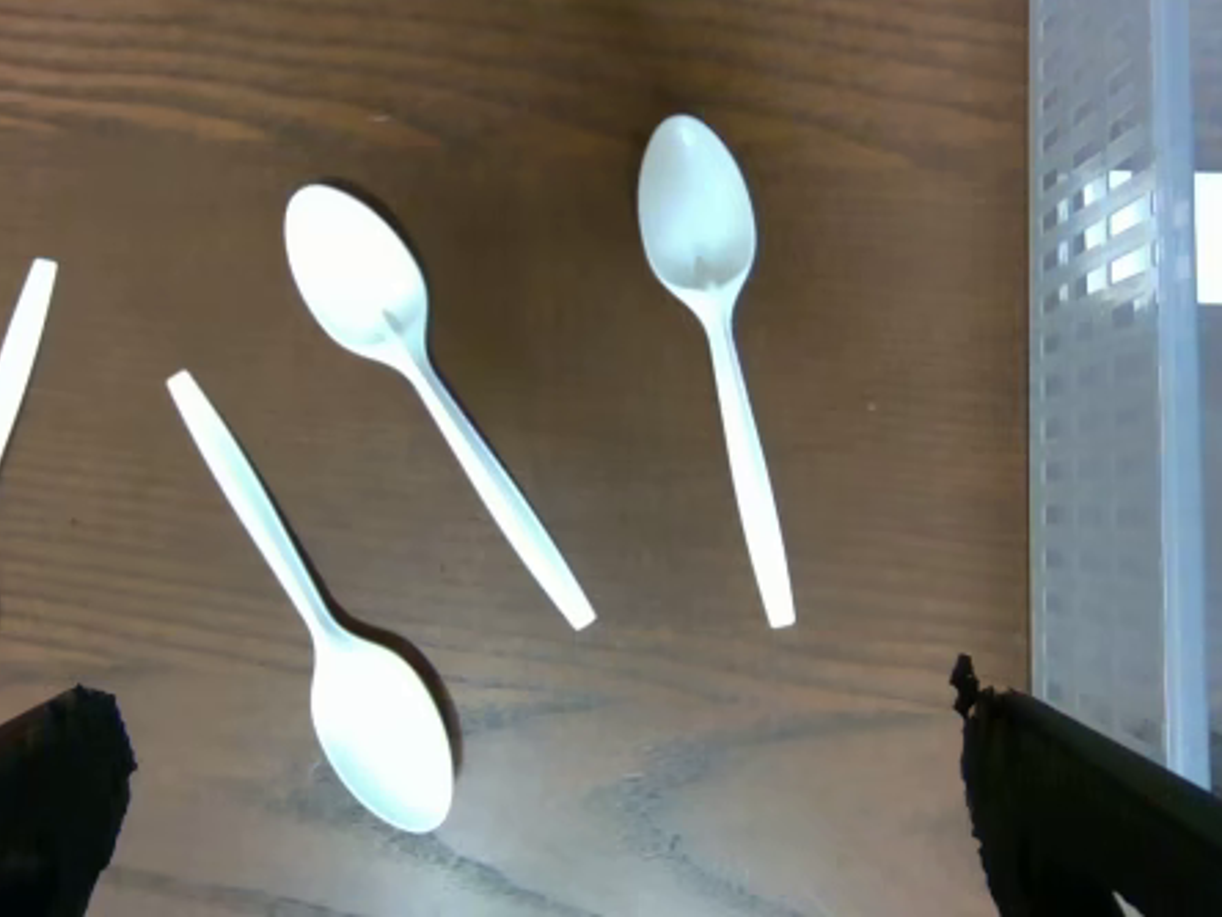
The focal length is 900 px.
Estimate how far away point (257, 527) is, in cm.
29.8
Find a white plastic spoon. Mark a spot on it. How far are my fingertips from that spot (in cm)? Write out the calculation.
Where the fingertips would meet: pixel (528, 740), depth ≈ 9.5 cm
White plastic spoon: pixel (697, 213), depth ≈ 29.4 cm
Ahead = object depth - fingertip depth = 29.4 - 9.5 = 19.9 cm
Right of the fingertips ≈ 5.4 cm
Down from the fingertips ≈ -10.3 cm
Total distance = √(ahead² + right² + down²) = √(19.9² + 5.4² + (-10.3)²) = 23.0 cm
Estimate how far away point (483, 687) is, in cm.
29.2
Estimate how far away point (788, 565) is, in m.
0.29
